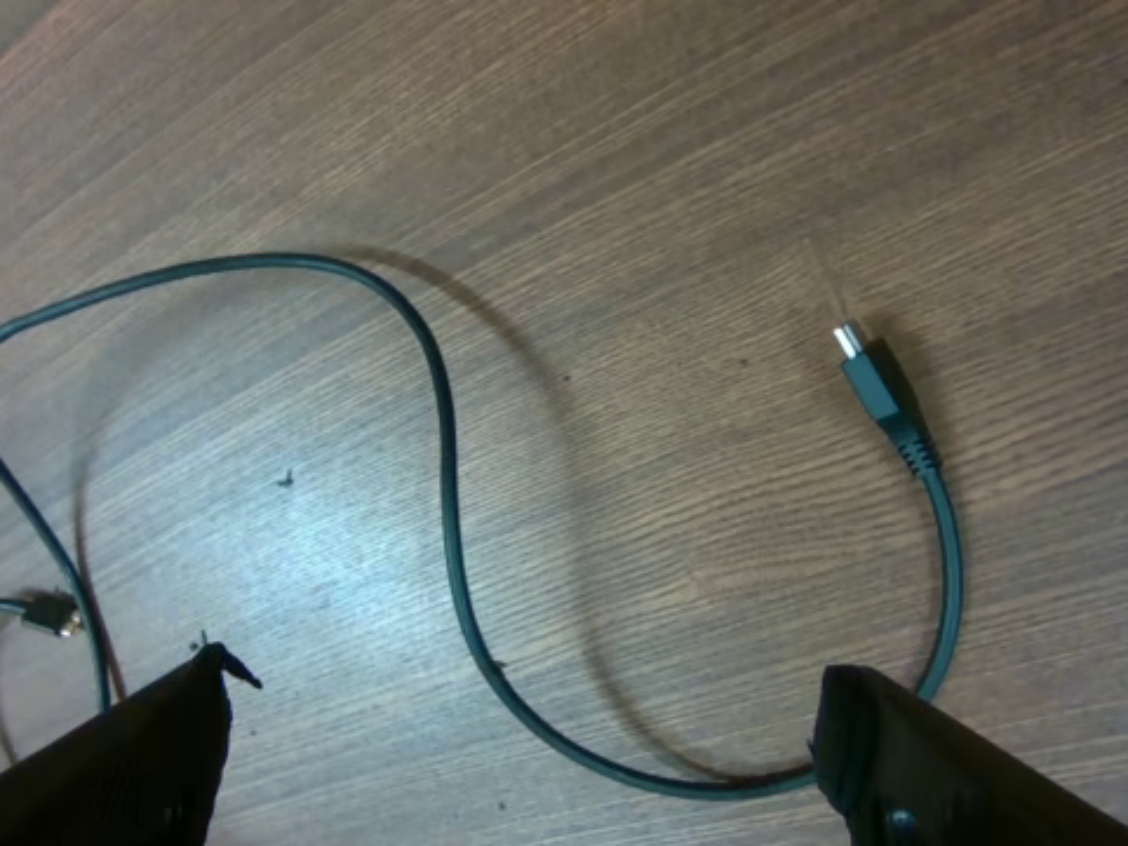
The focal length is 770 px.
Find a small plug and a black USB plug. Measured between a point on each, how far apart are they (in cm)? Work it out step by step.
Small plug: at (52, 614), depth: about 36.9 cm
Black USB plug: at (877, 379), depth: about 22.5 cm
Offset in the image plane: about 35.3 cm
Depth offset = 36.9 - 22.5 = 14.4 cm
Distance = sqrt(offset in the image plane^2 + depth offset^2) = sqrt(35.3^2 + 14.4^2) = 38.1 cm
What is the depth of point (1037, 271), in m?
0.23
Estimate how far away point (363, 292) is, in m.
0.31
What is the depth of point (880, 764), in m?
0.08
